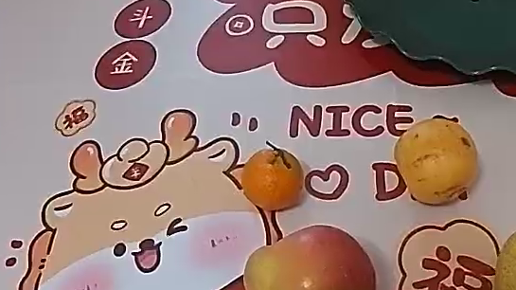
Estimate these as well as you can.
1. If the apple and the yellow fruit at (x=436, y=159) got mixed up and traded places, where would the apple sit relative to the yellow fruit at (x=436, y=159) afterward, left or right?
right
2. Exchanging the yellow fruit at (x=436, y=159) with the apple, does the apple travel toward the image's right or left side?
right
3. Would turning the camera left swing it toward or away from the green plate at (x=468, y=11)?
away from
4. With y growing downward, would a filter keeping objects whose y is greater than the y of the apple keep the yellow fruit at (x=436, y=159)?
no
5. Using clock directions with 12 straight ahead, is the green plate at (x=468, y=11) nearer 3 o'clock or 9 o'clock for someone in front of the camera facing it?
9 o'clock
